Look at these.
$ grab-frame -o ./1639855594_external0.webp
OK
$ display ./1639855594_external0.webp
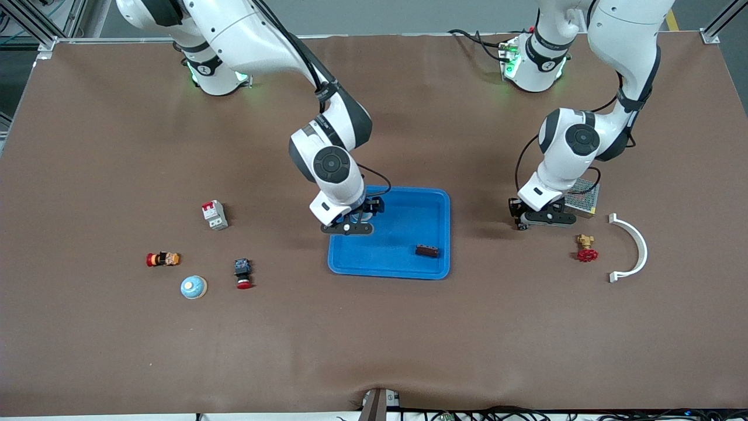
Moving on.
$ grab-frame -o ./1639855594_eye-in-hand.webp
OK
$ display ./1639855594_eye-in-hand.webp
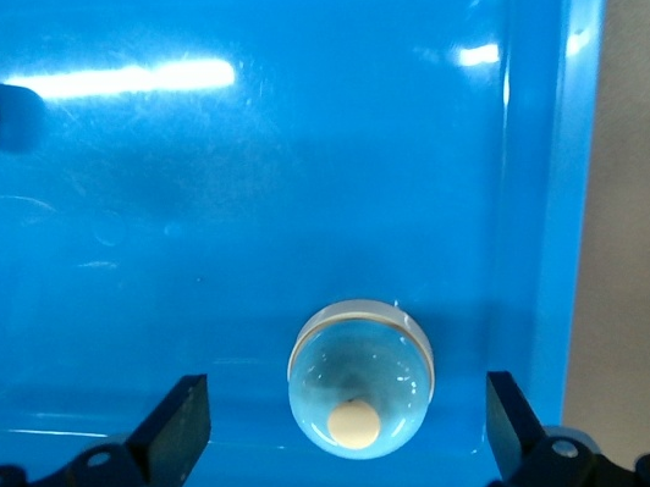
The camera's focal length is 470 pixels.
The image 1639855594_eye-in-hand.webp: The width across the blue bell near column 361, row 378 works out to 6.0 cm.
